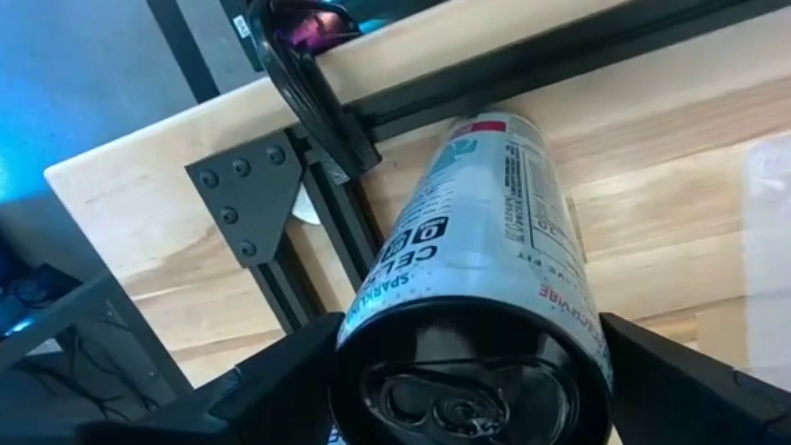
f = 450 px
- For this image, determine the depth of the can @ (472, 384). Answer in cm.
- 8.4 cm
